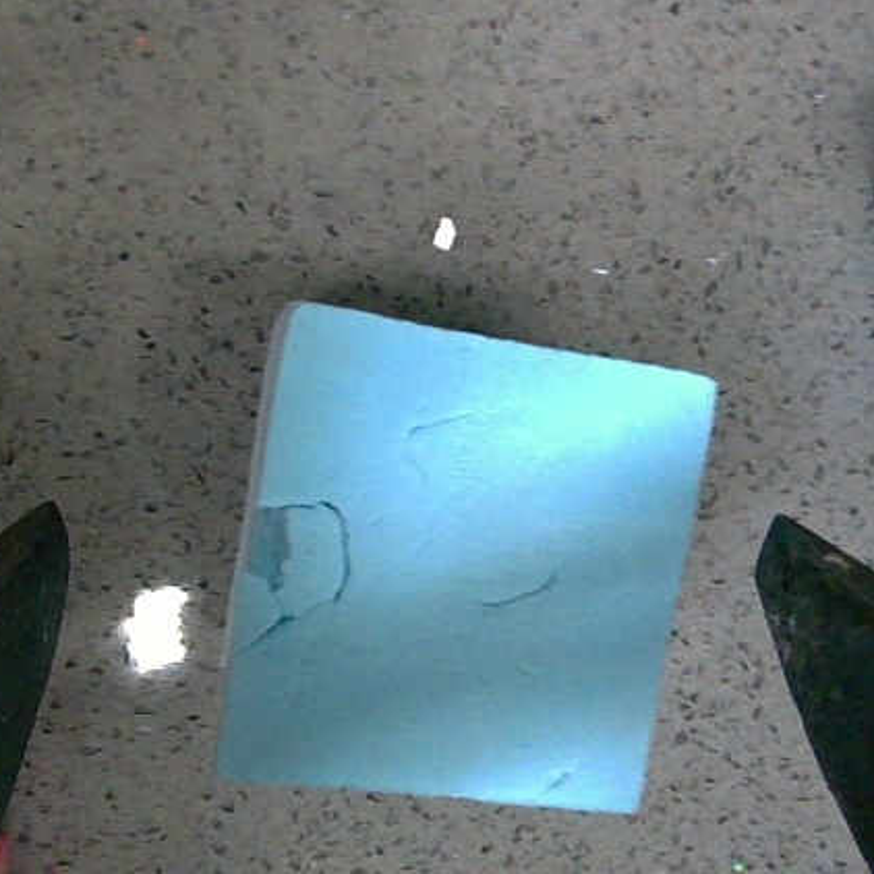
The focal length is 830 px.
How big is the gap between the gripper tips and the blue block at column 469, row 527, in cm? About 0.8 cm.
